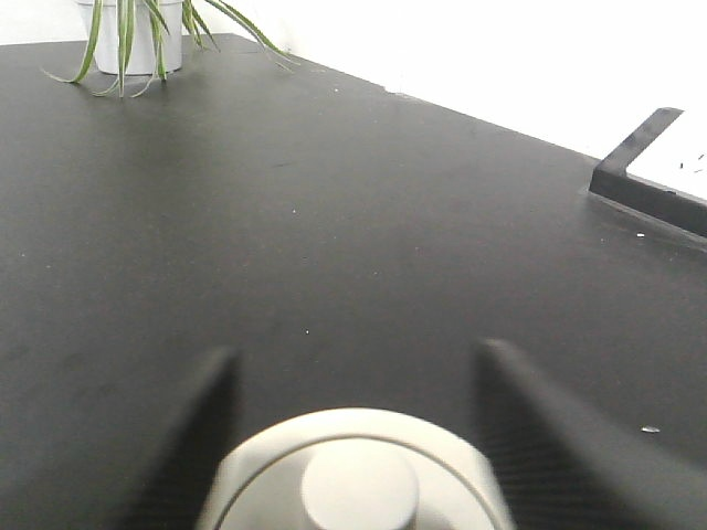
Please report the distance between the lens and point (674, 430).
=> 25.4 centimetres.
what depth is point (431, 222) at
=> 44.8 centimetres.
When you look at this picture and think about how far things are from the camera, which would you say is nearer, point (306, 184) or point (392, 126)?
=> Point (306, 184).
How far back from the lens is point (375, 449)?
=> 12.7 centimetres.
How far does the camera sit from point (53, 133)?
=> 64.2 centimetres.
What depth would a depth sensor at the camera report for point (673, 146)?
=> 47.0 centimetres.
